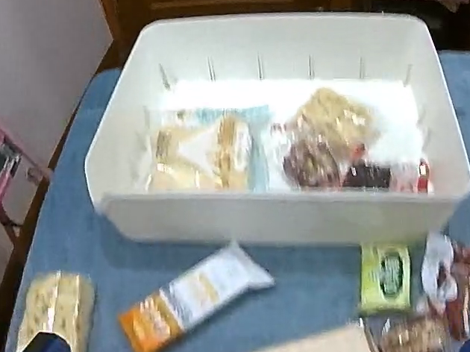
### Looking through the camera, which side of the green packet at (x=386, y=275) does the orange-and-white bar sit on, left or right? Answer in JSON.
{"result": "left"}

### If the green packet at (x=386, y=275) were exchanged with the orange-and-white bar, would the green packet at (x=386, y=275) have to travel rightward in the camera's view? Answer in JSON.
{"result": "no"}

